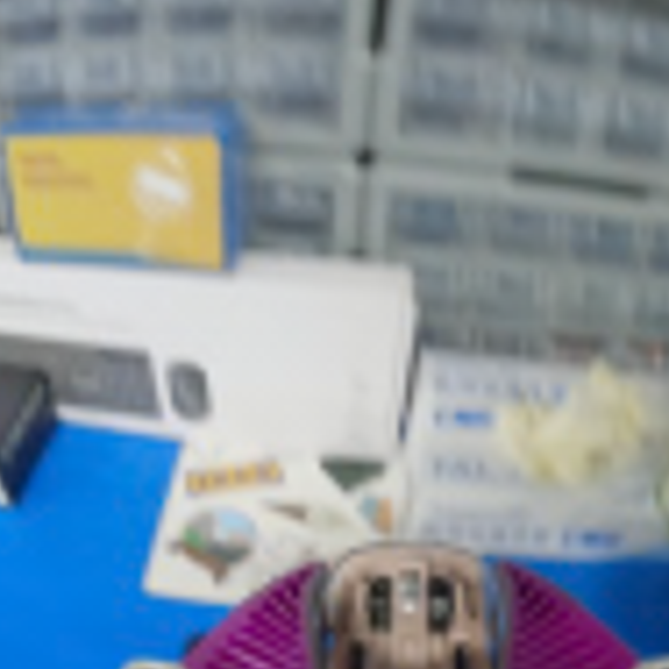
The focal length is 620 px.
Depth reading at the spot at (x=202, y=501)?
0.41 metres or so.

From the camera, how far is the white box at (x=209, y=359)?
0.41 metres, roughly.

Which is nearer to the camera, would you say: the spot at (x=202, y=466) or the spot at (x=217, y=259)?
The spot at (x=217, y=259) is nearer the lens.

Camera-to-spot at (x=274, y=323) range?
Estimated at 0.39 metres.

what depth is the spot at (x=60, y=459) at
The camera is 0.44 metres from the spot at (x=60, y=459).

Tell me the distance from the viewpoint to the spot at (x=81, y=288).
0.39 metres or so.

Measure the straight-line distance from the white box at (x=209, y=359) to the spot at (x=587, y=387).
It's about 0.25 metres.

